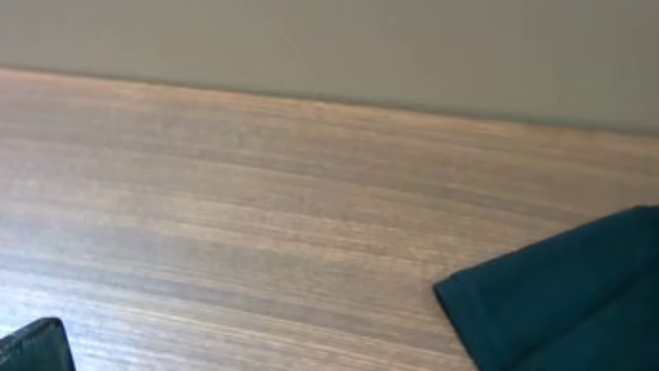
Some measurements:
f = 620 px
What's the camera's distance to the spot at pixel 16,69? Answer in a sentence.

The depth of the spot at pixel 16,69 is 68.0 centimeters.

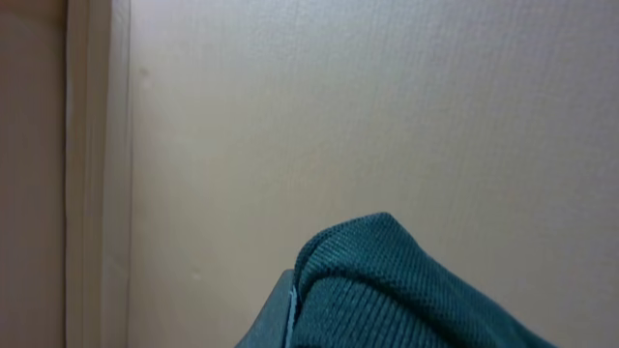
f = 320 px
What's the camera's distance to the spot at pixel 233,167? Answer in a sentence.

The depth of the spot at pixel 233,167 is 45.0 centimeters.

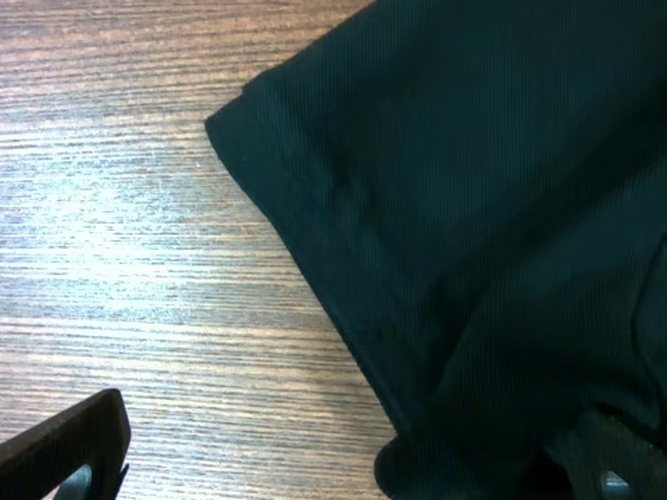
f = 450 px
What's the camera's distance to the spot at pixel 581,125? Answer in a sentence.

The depth of the spot at pixel 581,125 is 12.1 centimeters.

